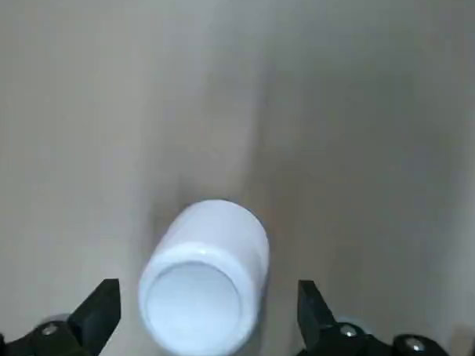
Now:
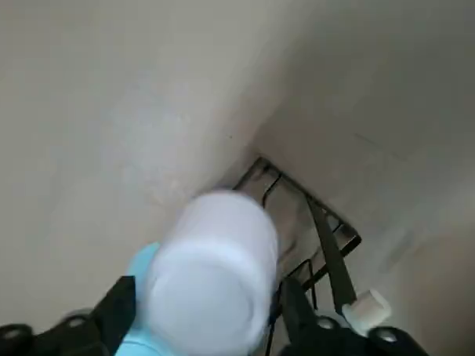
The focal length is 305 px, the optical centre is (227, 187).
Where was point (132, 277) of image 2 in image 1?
on the gripper
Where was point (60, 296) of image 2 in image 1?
out of view
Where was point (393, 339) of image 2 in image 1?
on the gripper
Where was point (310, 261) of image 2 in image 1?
out of view
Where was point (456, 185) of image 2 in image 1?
out of view
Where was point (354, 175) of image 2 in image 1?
out of view
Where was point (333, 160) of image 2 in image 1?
out of view
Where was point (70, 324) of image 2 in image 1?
on the gripper
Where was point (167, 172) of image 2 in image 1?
out of view
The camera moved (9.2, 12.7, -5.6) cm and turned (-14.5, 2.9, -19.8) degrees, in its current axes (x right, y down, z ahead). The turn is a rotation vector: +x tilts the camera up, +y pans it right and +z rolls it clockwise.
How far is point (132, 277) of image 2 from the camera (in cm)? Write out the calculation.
Same point in image 1: it moves with the camera, so can't triangulate
Depth by eye: about 14.1 cm
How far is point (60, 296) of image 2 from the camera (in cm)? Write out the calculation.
Same point in image 1: out of view, so can't triangulate
Depth by eye: about 38.0 cm
